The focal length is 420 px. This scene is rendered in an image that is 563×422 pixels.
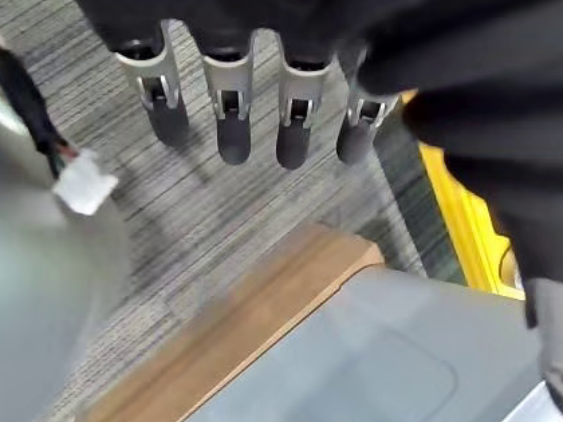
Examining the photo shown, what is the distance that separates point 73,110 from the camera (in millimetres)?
565

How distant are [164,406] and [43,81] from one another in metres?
0.453

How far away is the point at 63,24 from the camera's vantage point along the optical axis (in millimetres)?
552

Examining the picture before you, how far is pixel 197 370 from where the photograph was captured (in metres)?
0.577

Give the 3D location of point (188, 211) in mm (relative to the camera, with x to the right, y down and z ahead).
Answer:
(-144, 1, 648)

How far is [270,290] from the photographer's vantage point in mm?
654

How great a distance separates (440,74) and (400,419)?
382 millimetres

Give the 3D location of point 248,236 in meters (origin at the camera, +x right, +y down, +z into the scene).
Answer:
(-0.056, 0.043, 0.700)

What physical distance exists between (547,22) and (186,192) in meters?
0.618

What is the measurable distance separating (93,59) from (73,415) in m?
0.520

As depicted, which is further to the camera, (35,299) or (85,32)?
(85,32)

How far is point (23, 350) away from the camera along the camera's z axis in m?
0.107

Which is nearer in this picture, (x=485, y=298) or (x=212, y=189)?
(x=485, y=298)

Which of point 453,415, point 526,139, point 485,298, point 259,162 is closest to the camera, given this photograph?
point 526,139

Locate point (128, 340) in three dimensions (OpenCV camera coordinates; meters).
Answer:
(-0.243, 0.205, 0.630)

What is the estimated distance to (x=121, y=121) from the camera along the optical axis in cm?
59.1

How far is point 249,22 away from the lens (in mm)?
76

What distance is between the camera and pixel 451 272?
0.921m

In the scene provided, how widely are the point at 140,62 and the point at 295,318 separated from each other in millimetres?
498

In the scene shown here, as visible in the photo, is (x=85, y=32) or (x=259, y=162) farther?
(x=259, y=162)

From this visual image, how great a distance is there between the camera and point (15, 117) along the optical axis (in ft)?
0.518

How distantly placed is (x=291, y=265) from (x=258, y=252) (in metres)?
0.068

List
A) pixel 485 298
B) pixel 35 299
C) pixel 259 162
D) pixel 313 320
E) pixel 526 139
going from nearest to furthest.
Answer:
1. pixel 526 139
2. pixel 35 299
3. pixel 485 298
4. pixel 313 320
5. pixel 259 162
